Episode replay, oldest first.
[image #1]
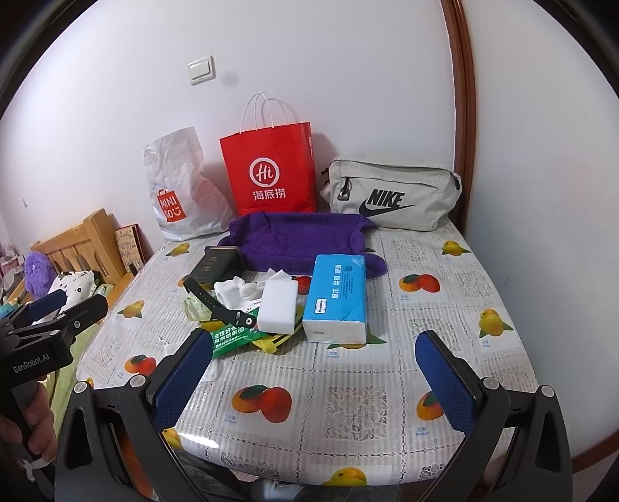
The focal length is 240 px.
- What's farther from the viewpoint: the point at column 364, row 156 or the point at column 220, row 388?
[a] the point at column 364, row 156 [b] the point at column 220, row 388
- a
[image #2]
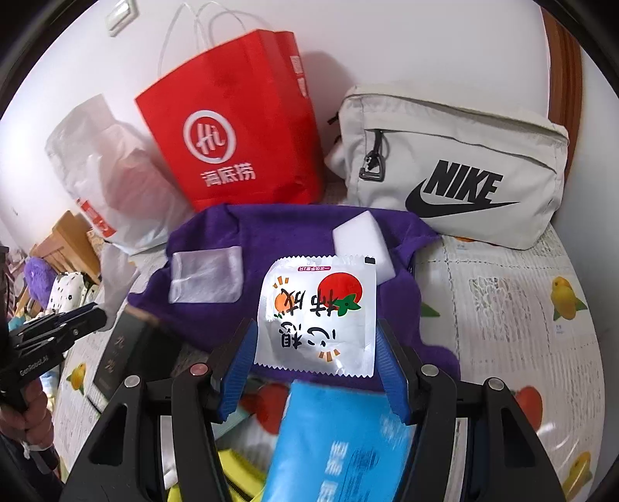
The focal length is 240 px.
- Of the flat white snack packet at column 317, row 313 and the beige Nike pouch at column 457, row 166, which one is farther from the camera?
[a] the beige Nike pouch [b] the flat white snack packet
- a
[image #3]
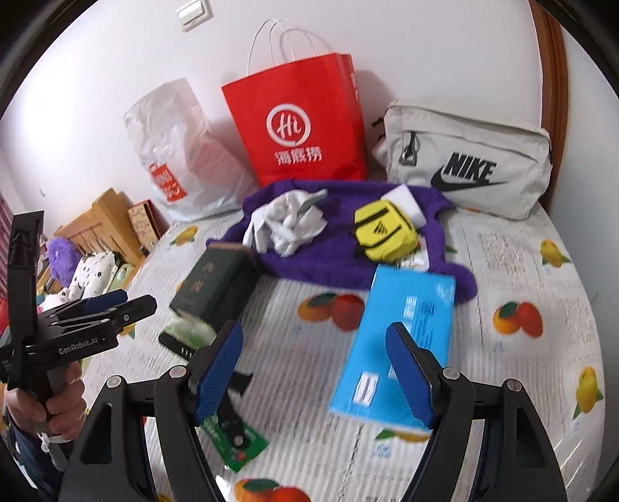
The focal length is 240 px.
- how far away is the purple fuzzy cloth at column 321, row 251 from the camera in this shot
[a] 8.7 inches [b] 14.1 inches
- b
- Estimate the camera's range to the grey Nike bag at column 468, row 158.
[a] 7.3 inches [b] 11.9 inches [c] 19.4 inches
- b
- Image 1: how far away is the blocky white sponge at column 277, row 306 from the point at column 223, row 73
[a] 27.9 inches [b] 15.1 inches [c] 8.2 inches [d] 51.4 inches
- a
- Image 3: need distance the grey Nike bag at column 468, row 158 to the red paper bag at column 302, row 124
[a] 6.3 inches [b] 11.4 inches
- b
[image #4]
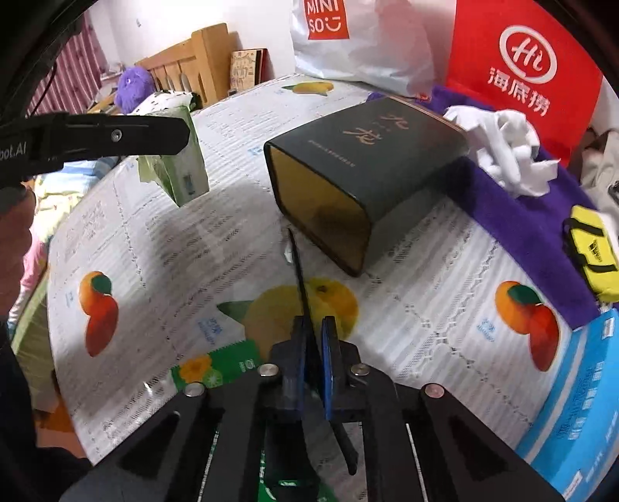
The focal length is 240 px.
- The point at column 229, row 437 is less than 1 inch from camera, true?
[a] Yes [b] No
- b
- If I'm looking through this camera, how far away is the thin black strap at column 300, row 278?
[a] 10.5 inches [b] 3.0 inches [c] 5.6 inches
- c
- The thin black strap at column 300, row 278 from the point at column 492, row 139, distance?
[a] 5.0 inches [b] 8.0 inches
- b
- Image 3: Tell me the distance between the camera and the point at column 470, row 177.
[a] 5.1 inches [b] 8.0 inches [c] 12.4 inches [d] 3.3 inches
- c
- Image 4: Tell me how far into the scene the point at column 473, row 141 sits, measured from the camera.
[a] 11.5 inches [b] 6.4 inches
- b
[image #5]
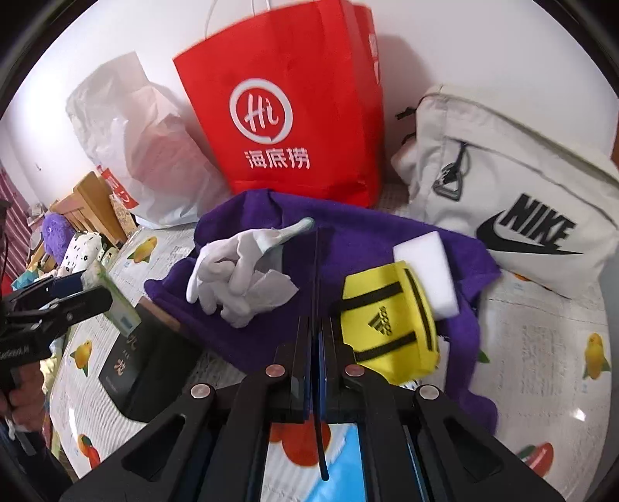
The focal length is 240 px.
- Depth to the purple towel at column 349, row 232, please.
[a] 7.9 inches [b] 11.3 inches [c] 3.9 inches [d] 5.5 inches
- b
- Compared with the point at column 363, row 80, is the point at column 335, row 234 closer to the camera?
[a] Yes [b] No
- b
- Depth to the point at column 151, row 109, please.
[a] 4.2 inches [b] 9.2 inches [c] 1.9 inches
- b
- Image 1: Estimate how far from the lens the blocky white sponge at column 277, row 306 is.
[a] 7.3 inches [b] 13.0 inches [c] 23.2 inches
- b
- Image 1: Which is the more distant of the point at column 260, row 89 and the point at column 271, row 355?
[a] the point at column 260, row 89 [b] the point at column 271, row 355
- a
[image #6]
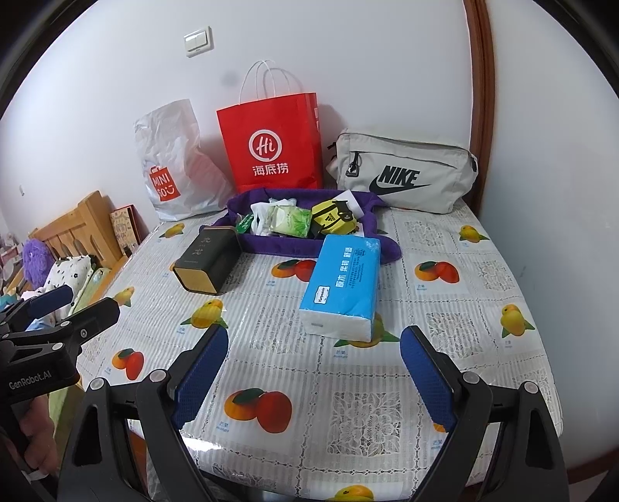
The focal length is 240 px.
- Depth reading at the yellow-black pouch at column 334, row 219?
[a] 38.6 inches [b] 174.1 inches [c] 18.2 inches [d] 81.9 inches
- c
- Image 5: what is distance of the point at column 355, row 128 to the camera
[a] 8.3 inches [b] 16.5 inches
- a
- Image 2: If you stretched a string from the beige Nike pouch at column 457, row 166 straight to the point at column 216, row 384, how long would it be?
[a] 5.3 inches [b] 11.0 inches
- b
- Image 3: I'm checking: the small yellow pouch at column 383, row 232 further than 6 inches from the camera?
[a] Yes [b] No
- a
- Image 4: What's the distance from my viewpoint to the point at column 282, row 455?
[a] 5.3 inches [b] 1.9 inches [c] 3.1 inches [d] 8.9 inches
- c
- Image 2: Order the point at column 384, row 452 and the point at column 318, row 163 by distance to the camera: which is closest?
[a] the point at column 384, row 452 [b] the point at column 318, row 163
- a
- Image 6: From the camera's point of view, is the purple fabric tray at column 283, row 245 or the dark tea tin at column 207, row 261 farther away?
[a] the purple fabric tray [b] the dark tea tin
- a
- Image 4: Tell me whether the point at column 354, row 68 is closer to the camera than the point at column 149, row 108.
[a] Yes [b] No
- a
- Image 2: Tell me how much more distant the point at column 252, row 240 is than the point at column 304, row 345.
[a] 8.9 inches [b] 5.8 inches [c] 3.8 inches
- a
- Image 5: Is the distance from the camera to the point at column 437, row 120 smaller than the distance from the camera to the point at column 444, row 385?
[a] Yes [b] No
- b
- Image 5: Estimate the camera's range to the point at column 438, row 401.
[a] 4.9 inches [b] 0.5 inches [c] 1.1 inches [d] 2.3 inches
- d
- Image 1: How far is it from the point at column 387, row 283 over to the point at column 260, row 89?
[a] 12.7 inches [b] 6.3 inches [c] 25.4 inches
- c
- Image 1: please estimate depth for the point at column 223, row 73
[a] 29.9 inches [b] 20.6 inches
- b
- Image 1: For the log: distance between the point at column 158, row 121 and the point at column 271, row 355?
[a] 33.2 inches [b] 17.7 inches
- a
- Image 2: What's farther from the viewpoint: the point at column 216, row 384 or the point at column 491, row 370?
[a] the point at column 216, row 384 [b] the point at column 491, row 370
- b
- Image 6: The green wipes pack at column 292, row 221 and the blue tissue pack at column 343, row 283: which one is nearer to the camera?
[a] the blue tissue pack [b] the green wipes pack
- a
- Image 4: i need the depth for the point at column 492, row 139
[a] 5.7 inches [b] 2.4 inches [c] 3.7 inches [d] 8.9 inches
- a
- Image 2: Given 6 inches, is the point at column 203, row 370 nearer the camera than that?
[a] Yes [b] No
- a
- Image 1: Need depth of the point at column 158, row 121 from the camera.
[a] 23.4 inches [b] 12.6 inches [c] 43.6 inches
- a
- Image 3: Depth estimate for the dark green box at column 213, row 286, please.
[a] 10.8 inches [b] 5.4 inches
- a
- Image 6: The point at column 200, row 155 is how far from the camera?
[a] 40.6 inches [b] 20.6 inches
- b
